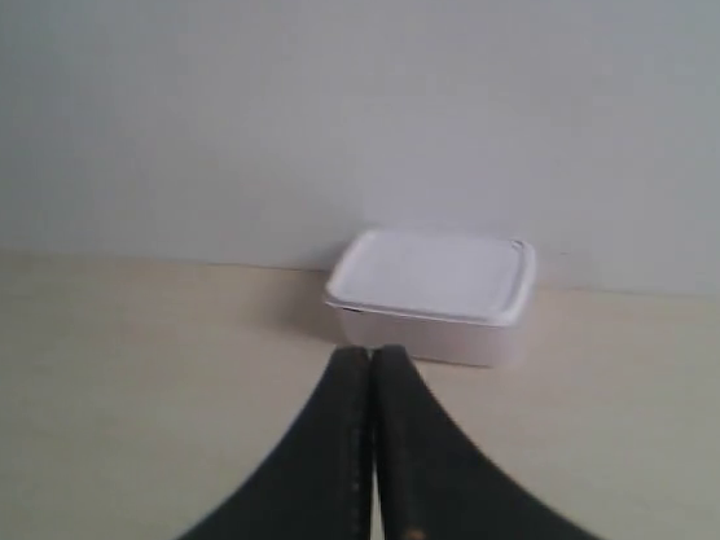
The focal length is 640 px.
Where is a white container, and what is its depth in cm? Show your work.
Position in the image: (446, 295)
Edges: (330, 282), (525, 306)
Apparent size = sqrt((525 - 330)^2 + (306 - 282)^2) = 196 px
True size ≈ 20.3 cm
Depth = focal length * true size / apparent size = 640 * 20.3 / 196 = 66.3 cm
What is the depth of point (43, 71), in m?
0.730
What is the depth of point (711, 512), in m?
0.448
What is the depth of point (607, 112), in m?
0.554
